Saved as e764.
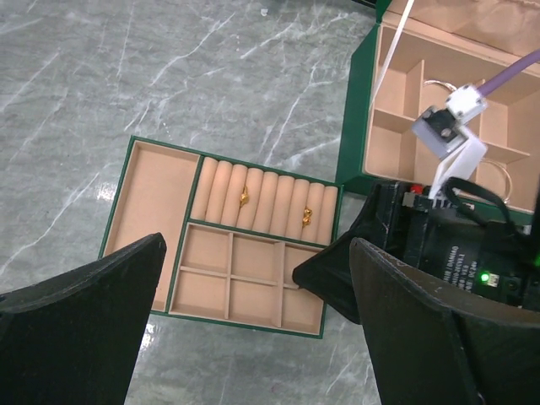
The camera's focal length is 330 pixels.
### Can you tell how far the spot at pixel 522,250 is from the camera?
0.184 metres.

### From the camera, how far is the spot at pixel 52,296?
0.080 metres.

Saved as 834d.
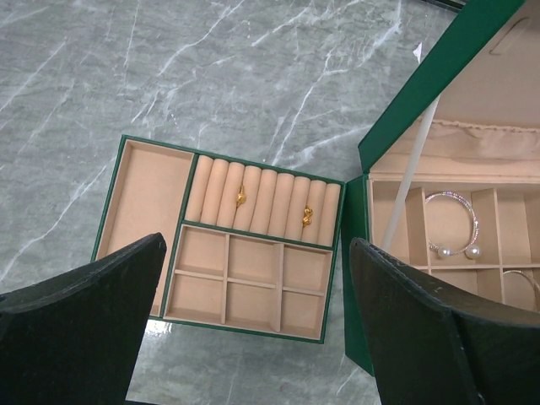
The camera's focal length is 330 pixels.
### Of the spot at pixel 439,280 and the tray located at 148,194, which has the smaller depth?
The spot at pixel 439,280.

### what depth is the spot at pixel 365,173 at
0.290 metres.

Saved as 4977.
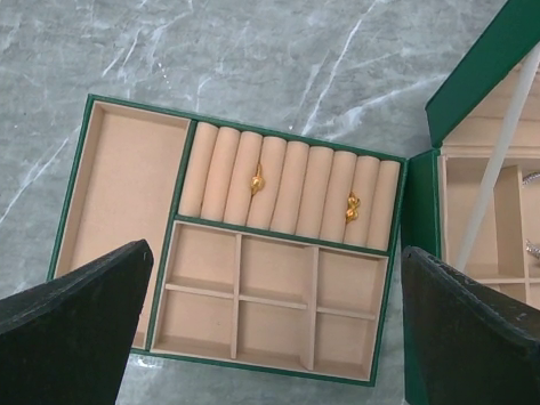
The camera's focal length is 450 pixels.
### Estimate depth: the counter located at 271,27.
0.325 metres.

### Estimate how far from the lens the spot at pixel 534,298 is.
0.320 metres.

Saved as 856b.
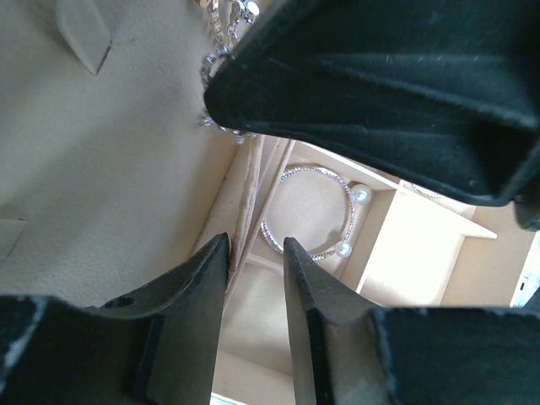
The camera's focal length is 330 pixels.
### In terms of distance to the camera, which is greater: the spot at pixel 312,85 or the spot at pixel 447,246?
The spot at pixel 447,246.

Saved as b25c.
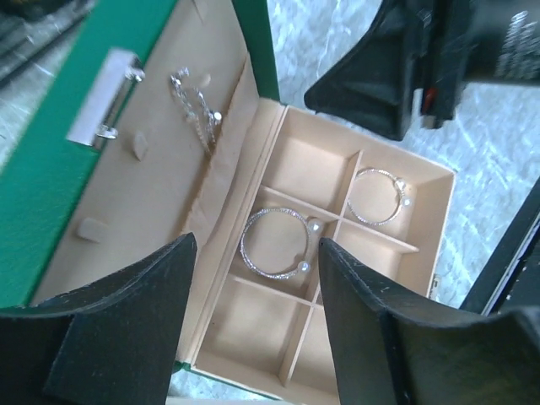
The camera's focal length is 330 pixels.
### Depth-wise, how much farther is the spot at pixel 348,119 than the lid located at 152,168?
0.064 metres.

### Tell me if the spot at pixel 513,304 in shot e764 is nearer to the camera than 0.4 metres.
Yep.

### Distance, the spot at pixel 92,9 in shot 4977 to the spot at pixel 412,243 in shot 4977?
0.274 metres.

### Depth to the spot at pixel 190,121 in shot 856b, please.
0.115 metres.

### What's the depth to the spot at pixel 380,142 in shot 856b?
0.077 metres.

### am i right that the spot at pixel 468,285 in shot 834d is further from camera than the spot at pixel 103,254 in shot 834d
Yep.

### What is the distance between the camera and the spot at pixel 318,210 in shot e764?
0.338 metres.

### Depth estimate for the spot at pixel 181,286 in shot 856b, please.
0.089 metres.

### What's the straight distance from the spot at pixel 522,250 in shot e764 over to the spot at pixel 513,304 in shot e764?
0.031 metres.

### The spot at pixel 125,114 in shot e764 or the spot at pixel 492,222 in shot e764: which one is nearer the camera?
The spot at pixel 492,222 in shot e764.

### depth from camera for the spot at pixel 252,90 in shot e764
0.365 metres.

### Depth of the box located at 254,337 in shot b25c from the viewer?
0.300 metres.

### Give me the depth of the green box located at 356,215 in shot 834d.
0.307 metres.

